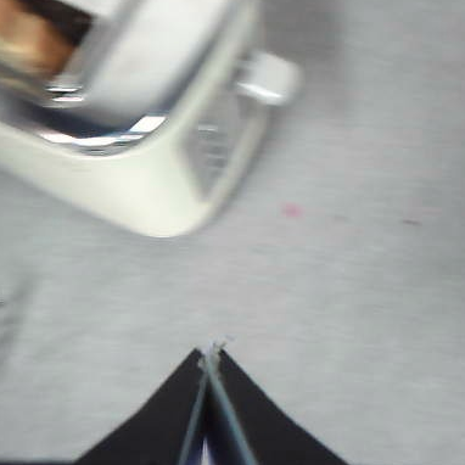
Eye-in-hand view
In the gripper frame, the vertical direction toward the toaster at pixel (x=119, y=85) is up.
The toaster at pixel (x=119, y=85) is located 0.167 m from the end effector's fingertips.
